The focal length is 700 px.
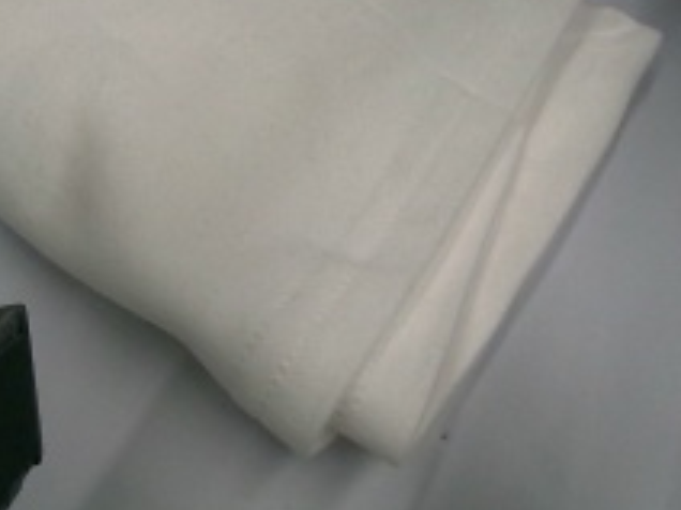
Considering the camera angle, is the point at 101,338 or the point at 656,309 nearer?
the point at 101,338

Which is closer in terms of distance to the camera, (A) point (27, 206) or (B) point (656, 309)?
(A) point (27, 206)

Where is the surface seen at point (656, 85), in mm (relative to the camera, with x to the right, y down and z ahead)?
(83, -44, 188)

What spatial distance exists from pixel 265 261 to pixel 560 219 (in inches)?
2.72

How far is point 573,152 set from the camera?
160mm

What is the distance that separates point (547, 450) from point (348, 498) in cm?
3.9

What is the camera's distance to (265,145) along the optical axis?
0.420 ft

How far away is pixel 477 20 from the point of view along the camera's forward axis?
158 mm

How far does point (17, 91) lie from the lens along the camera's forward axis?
0.400 ft

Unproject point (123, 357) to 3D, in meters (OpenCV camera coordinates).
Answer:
(-0.039, 0.019, 0.124)

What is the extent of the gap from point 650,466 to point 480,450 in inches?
1.31

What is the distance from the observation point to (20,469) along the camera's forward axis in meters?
0.079

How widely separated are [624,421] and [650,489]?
0.013 m

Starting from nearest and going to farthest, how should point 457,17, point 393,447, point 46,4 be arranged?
1. point 393,447
2. point 46,4
3. point 457,17

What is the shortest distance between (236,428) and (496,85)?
0.091 metres

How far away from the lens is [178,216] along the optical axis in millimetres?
116

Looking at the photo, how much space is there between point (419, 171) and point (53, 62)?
2.77 inches

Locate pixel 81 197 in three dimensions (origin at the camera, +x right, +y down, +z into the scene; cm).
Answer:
(-4.4, -1.0, 11.7)

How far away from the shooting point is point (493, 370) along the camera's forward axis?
0.446 feet

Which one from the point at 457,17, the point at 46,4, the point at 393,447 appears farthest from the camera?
the point at 457,17

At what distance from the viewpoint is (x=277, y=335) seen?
109 millimetres

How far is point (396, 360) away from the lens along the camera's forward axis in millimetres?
112
